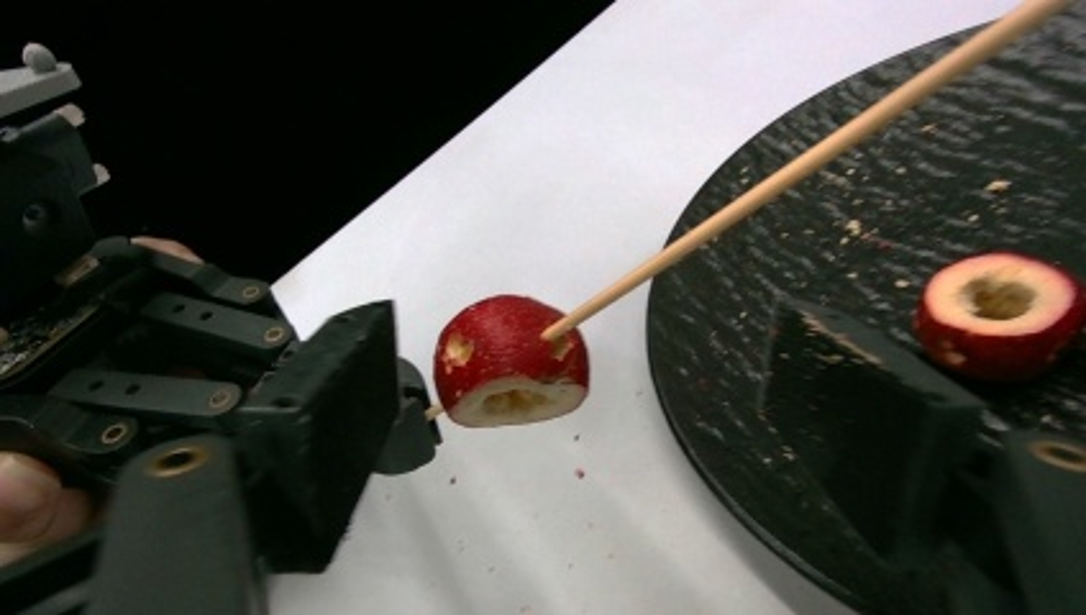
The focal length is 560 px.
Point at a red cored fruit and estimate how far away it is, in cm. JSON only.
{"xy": [1000, 313], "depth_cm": 12.8}
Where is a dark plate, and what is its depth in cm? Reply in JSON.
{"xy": [964, 185], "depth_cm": 17.2}
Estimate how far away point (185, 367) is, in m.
0.19
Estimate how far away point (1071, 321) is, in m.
0.12
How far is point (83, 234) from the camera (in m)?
0.18
